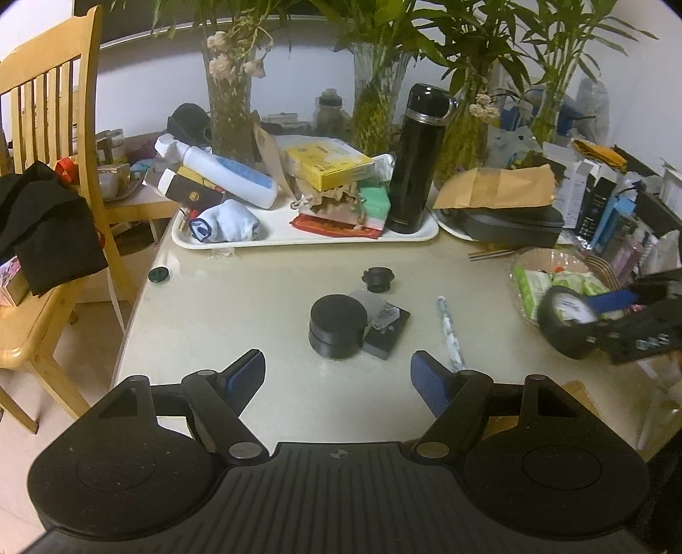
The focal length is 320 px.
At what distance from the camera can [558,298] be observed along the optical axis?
225 mm

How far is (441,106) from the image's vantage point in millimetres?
358

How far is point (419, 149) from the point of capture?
417 millimetres

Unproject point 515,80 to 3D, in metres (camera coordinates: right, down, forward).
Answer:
(0.383, -0.443, 0.500)

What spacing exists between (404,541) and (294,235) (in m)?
0.452

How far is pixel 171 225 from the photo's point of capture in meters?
0.468

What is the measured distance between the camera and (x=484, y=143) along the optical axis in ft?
1.915

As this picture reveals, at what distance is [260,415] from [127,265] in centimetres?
71.9

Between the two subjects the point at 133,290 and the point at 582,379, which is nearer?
the point at 582,379

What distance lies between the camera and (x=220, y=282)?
15.30 inches

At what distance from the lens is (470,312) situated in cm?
39.5

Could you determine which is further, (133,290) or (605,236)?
(133,290)

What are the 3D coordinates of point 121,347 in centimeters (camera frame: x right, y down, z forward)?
(-24.8, 7.1, 29.4)

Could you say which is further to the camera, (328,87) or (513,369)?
(328,87)

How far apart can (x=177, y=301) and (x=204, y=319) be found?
5.1 centimetres

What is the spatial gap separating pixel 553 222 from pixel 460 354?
0.316 metres

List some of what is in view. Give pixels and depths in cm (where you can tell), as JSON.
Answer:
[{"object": "pale desk", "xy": [239, 307], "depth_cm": 36.2}, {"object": "flat black case", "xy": [390, 336], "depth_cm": 33.3}, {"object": "slim pale pen-like stick", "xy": [450, 334], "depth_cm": 34.8}, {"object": "squat black round container", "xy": [338, 324], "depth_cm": 30.5}, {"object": "small clear plastic box", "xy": [377, 307]}, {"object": "crowded white tray", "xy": [298, 237], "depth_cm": 46.7}]

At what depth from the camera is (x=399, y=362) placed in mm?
329
